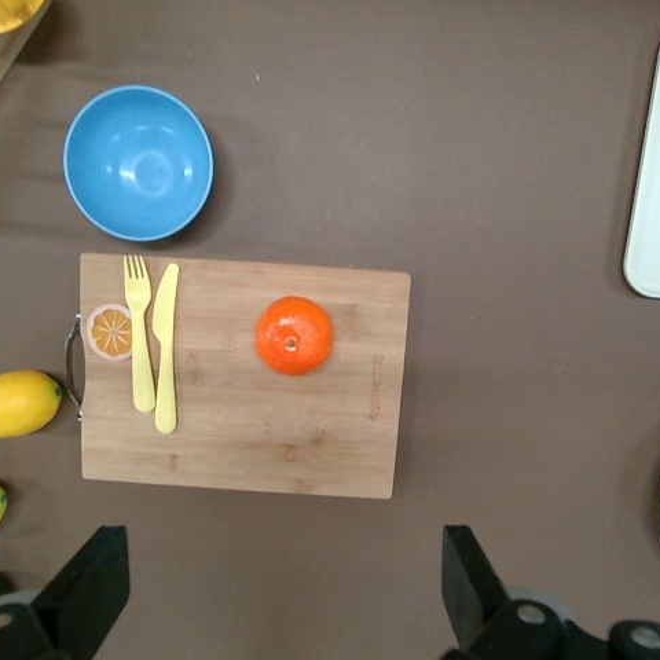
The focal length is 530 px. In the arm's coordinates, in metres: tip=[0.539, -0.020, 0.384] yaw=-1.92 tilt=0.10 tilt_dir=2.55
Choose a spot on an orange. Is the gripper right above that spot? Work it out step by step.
Orange: pixel (293, 330)
Spot straight below the gripper: (317, 340)
Error right in the picture ≈ -0.021 m
Error up in the picture ≈ 0.010 m
Picture right, in the arm's axes = (cos(yaw), sin(yaw)) = (cos(-1.92), sin(-1.92)) = (-0.342, -0.940)
Picture up, in the arm's axes = (-sin(yaw), cos(yaw)) = (0.940, -0.342)
Move = error right · picture right + error up · picture up = -0.021 · (-0.342, -0.940) + 0.010 · (0.940, -0.342) = (0.017, 0.016) m
Target = tip + move = (0.539, -0.020) + (0.017, 0.016) = (0.556, -0.004) m
Length of the move = √(0.017² + 0.016²) = 0.023 m
Lined up (within 0.02 m)? 0.023 ≥ 0.02, so no
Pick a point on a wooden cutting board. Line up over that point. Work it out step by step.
Wooden cutting board: pixel (259, 429)
Spot straight below the gripper: (317, 340)
Error right in the picture ≈ -0.064 m
Error up in the picture ≈ -0.104 m
Picture right, in the arm's axes = (cos(yaw), sin(yaw)) = (cos(-1.92), sin(-1.92)) = (-0.342, -0.940)
Picture up, in the arm's axes = (-sin(yaw), cos(yaw)) = (0.940, -0.342)
Move = error right · picture right + error up · picture up = -0.064 · (-0.342, -0.940) + (-0.104) · (0.940, -0.342) = (-0.076, 0.096) m
Target = tip + move = (0.539, -0.020) + (-0.076, 0.096) = (0.463, 0.076) m
Length of the move = √((-0.076)² + 0.096²) = 0.122 m
Lined up before moving (within 0.02 m)? 0.122 ≥ 0.02, so no
